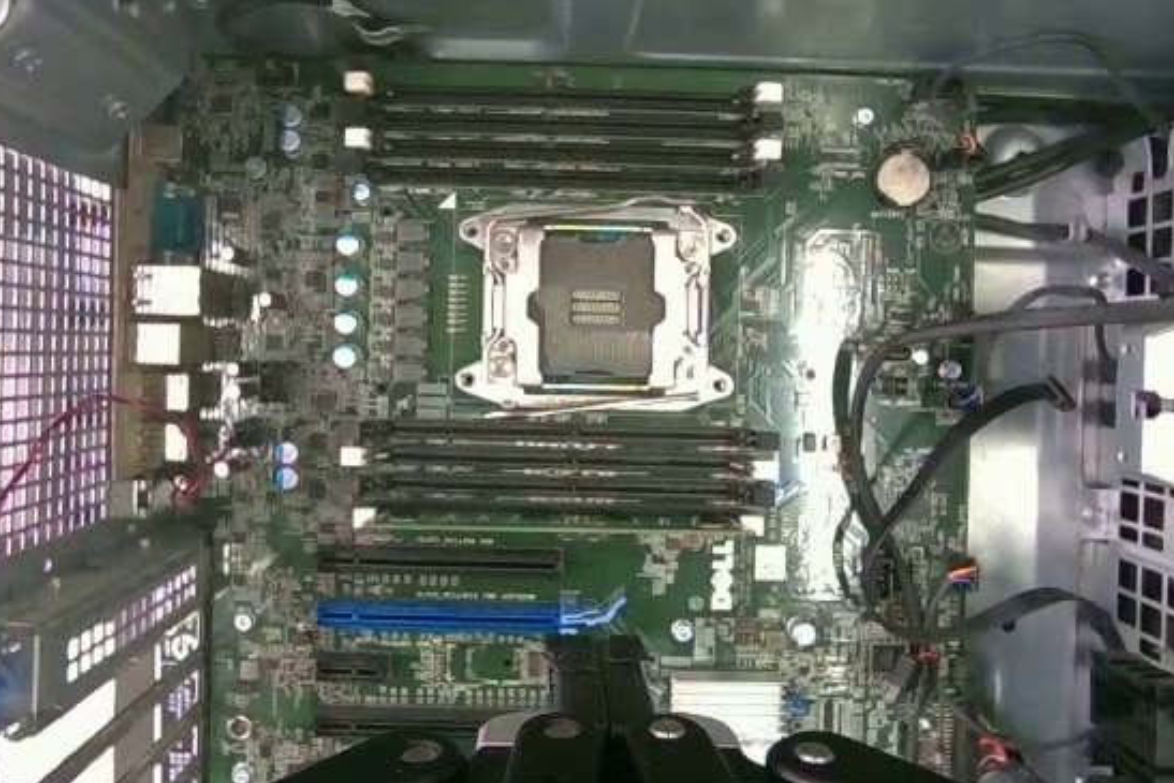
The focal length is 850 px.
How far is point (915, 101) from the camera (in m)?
0.321
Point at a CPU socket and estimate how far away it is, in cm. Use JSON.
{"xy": [593, 288], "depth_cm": 31.8}
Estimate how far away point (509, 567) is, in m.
0.317
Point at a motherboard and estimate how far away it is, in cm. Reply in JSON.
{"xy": [526, 387], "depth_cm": 31.7}
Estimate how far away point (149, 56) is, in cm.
24.9
